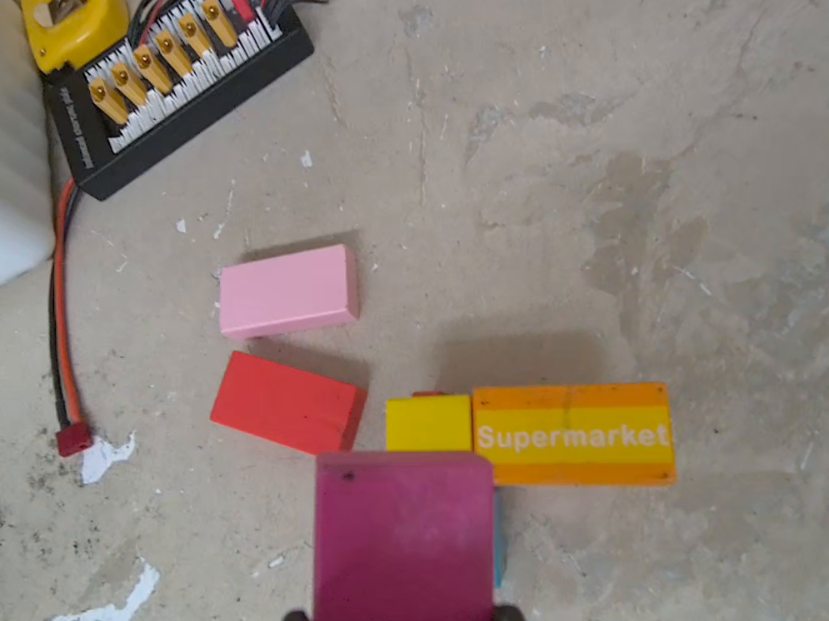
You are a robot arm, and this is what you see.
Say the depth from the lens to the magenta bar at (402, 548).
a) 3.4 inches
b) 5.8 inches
a) 3.4 inches
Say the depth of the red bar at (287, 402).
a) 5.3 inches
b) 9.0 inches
b) 9.0 inches
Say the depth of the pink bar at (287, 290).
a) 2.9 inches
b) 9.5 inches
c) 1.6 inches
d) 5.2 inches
b) 9.5 inches
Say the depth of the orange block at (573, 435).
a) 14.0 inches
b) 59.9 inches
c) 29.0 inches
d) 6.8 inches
d) 6.8 inches
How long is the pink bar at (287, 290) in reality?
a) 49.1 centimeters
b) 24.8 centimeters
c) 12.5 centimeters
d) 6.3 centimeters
d) 6.3 centimeters
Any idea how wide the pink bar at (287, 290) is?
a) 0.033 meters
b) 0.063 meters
a) 0.033 meters
